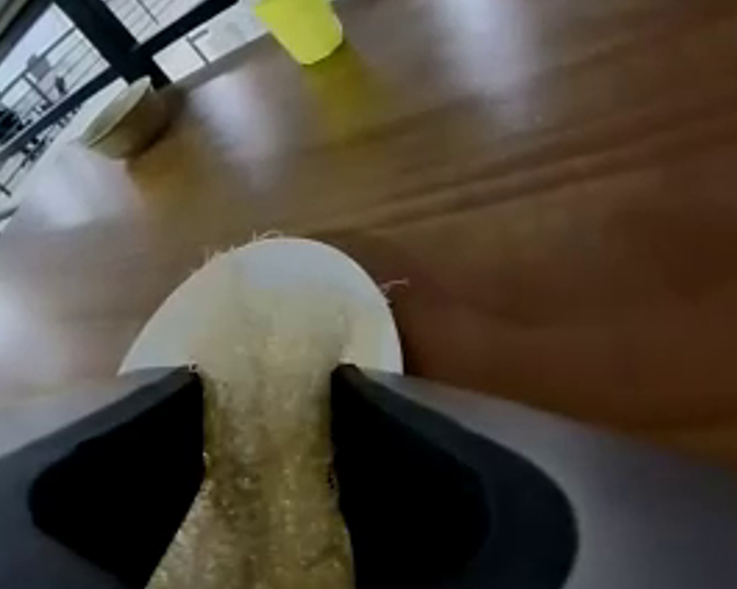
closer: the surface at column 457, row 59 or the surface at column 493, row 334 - The surface at column 493, row 334.
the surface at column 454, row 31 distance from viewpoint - 24.9cm.
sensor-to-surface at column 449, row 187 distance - 19.3cm.
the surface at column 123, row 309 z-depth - 25.6cm.
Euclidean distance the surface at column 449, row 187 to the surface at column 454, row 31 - 13.7cm.
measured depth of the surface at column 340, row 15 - 34.5cm.
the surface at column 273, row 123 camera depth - 29.5cm.
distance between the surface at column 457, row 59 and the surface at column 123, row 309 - 27.1cm.
